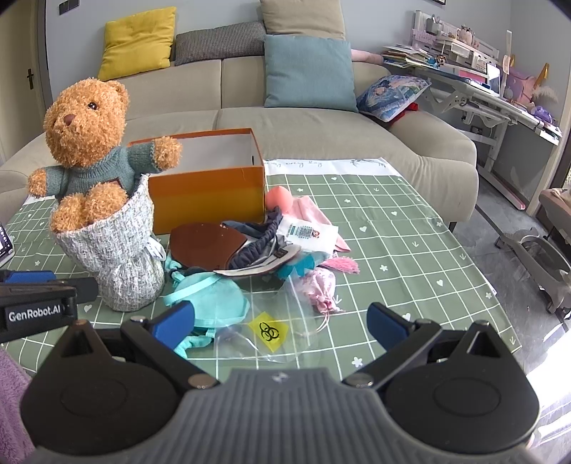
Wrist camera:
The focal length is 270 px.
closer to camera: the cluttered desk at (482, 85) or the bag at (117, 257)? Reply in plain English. Pretty sure it's the bag.
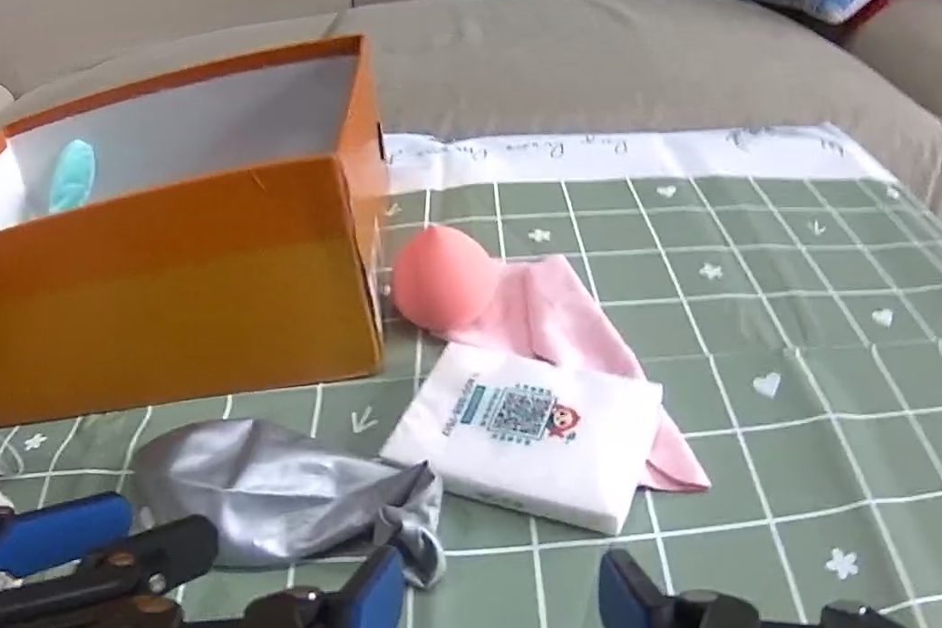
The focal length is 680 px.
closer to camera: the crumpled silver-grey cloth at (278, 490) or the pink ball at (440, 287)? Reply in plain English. Pretty sure it's the crumpled silver-grey cloth.
